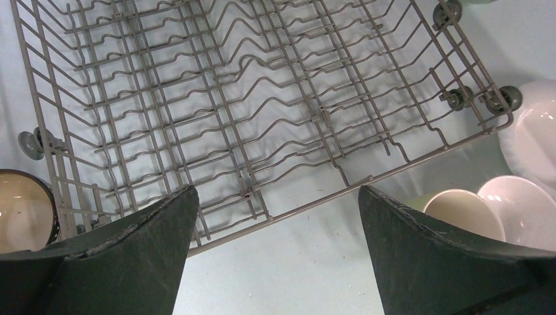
For the plate at (x=528, y=144), the stationary target, which direction must the dish rack at (x=258, y=100) be moved horizontally in the image? Answer: right
Would the fingertips end up short of the plate at (x=528, y=144) if the gripper moved forward exactly 0.1 metres? Write 1 for yes and 0 for no. Answer: 1
